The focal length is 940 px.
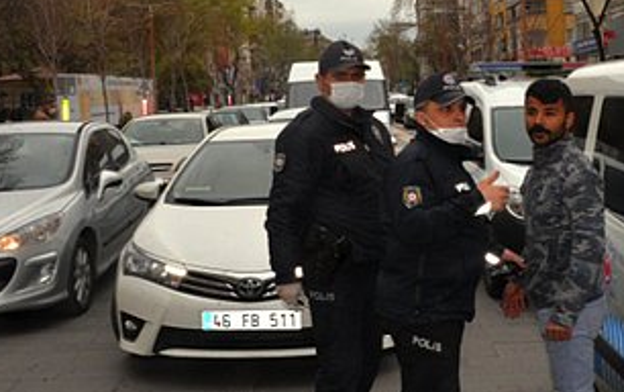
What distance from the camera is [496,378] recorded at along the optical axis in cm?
582

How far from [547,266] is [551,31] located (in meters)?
72.1

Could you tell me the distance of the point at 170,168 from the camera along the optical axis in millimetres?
15414

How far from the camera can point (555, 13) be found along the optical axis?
235 ft

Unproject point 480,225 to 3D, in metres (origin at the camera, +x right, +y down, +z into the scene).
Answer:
(0.62, 0.11, 3.43)

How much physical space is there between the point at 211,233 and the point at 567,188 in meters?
3.15

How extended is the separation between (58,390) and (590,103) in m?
3.64

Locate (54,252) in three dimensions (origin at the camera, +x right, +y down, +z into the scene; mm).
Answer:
(-1940, 416, 7353)

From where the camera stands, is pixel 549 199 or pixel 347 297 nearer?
pixel 549 199

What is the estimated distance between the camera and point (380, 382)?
230 inches

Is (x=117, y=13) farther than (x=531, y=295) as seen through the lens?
Yes

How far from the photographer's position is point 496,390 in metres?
5.58

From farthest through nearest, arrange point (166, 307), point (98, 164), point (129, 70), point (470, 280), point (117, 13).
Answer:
point (129, 70)
point (117, 13)
point (98, 164)
point (166, 307)
point (470, 280)

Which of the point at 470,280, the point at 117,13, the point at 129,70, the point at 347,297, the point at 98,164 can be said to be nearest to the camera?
the point at 470,280

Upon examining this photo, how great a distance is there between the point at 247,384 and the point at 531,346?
2.03 meters

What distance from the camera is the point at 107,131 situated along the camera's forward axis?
31.9ft

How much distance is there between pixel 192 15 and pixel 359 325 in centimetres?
6332

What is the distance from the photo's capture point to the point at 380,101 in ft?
71.5

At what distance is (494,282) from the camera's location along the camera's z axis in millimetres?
4368

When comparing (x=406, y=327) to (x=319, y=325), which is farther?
(x=319, y=325)

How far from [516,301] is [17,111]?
185 ft

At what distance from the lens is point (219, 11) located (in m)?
72.4

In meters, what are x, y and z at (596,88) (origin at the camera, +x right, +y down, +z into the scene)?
(1.44, -0.54, 4.65)
